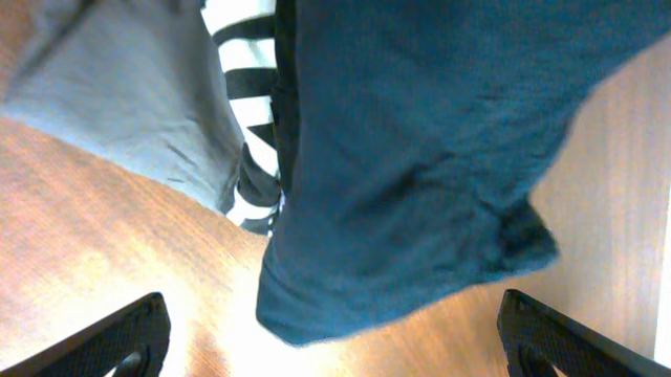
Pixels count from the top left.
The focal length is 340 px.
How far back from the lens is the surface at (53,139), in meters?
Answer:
0.203 meters
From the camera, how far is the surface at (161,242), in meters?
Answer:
0.251 meters
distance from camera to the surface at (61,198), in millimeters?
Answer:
215 millimeters
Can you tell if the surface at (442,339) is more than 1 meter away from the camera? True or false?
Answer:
false
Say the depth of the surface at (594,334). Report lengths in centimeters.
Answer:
6.7 centimeters
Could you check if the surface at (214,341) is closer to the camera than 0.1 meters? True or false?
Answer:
false
